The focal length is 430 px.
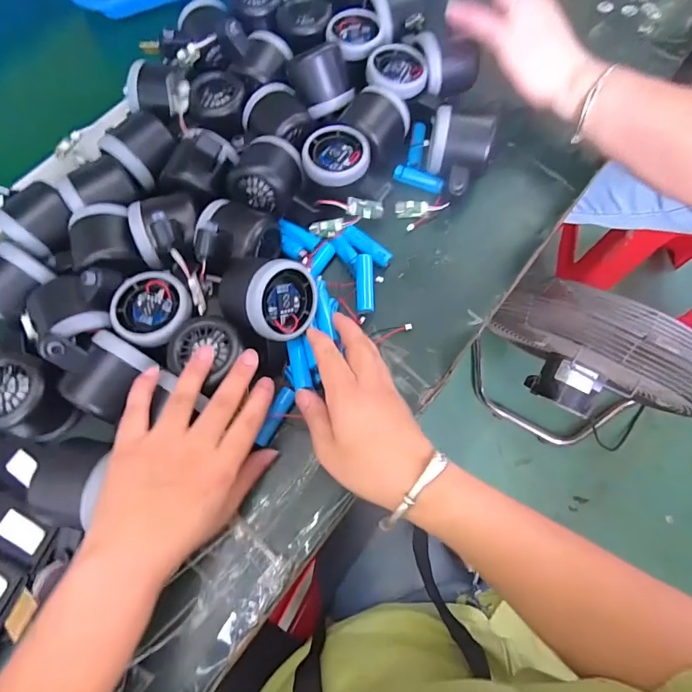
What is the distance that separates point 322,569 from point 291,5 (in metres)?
0.626

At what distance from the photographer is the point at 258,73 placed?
0.410 meters

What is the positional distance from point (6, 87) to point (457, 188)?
29.10 inches

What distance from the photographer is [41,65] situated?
0.684 m

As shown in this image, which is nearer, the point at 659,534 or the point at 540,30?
the point at 540,30

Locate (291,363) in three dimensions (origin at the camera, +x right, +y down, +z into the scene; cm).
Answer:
(-4.2, 1.3, 33.3)

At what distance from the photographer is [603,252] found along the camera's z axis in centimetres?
91.6

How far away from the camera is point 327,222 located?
39.6 cm

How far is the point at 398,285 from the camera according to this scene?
0.385 m

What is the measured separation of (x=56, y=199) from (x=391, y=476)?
1.148 ft

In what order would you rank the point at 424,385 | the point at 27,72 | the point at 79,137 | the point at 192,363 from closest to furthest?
the point at 192,363 < the point at 424,385 < the point at 79,137 < the point at 27,72

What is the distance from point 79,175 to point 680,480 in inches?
51.66

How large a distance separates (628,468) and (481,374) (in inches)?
15.99

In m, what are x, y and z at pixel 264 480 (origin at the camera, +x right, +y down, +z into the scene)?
(-0.062, 0.102, 0.324)

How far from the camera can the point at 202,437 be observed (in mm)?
275

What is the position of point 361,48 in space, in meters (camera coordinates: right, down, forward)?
(0.015, -0.290, 0.416)

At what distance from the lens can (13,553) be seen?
1.012ft

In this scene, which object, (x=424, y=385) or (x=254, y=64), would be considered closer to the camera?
(x=424, y=385)

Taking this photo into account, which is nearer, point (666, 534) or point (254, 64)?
point (254, 64)

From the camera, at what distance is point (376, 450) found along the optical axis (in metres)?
0.262

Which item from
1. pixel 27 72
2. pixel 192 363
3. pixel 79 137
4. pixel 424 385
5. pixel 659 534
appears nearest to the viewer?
pixel 192 363

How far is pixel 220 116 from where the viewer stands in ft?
1.314

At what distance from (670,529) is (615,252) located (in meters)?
0.663
